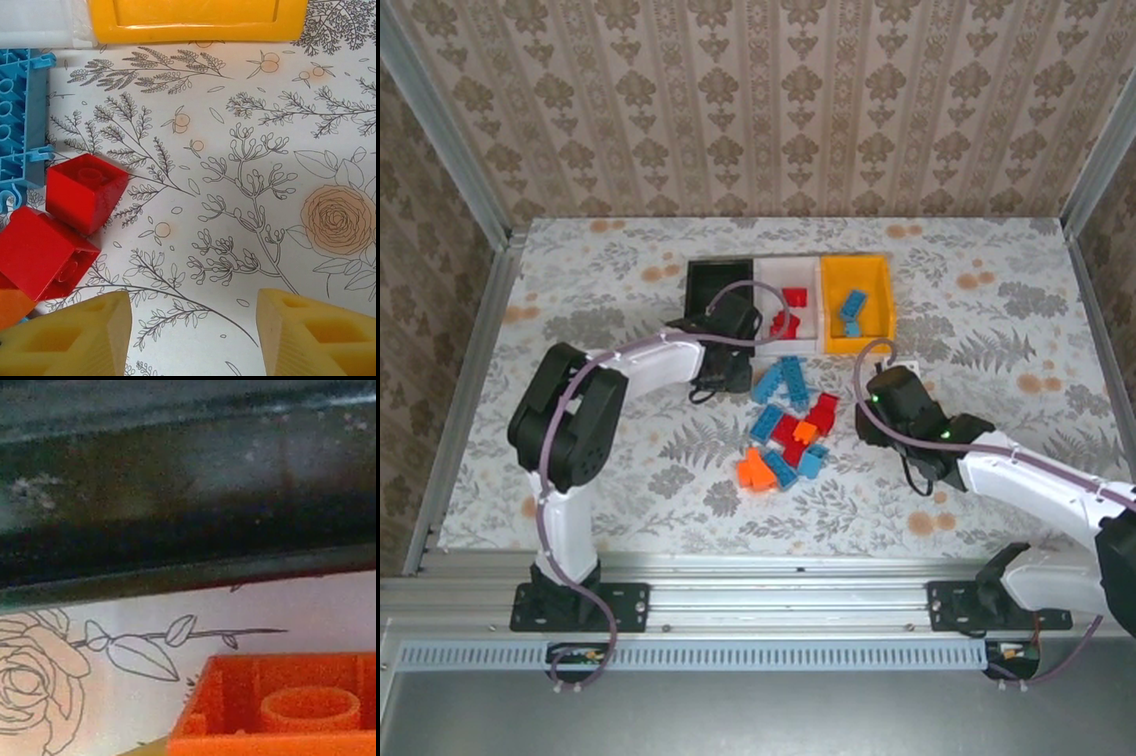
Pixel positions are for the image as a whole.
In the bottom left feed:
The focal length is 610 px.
For this photo, is the point at <80, 573> or the point at <123, 727> closer to the camera?
the point at <80, 573>

camera to the point at <367, 425> distance pls
around 4.8 cm

Estimate the camera's range to the point at <179, 525>.
around 6.1 cm

Estimate depth: the point at <86, 627>.
around 10.1 cm

For the log: distance between the point at <174, 606> and the point at <80, 573>?
around 3.3 cm

How far apart, point to point, are the point at <123, 727> and the point at <86, 627>?
around 1.7 cm

the camera and the point at <174, 606> less than 7 cm apart? Reply YES or NO.
NO

